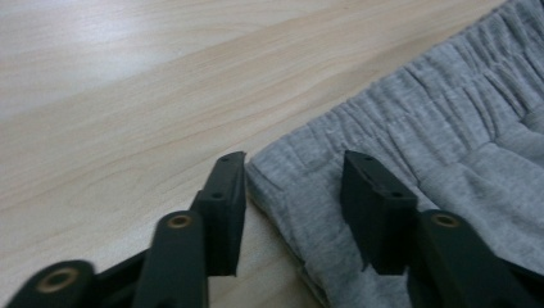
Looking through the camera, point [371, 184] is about 7.8 centimeters away.
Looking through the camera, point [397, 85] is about 13.5 centimeters away.
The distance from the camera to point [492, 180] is 11.6 centimeters.
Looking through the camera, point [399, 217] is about 7.0 centimeters away.
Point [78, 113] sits 12.7 centimeters from the camera.
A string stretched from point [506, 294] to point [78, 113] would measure 15.8 centimeters.
